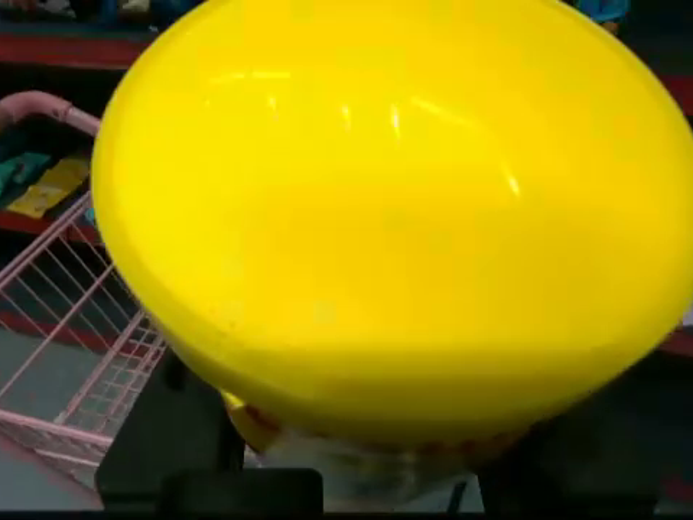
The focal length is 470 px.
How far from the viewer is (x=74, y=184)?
3.535 feet

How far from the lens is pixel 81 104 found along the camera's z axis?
1.12 meters

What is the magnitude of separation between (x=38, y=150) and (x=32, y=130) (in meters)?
0.05

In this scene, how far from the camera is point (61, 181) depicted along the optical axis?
3.555 ft

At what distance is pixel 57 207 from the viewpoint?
3.390 ft

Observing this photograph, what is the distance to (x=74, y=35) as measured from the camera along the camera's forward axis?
724 millimetres

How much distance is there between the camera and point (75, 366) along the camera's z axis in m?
1.26

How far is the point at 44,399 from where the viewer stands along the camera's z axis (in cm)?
123.5

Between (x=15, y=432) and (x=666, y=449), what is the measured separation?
1266 mm

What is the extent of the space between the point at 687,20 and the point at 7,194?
4.414 feet

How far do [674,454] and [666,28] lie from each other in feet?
3.00

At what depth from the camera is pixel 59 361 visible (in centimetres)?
127.5

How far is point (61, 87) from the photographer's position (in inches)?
43.56

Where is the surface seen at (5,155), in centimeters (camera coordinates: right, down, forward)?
(-88.1, -27.1, 115.4)

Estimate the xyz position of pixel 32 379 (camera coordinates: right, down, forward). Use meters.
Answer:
(-0.883, 0.337, 1.254)

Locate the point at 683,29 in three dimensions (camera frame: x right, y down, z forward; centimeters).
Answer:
(44.5, -30.5, 65.3)
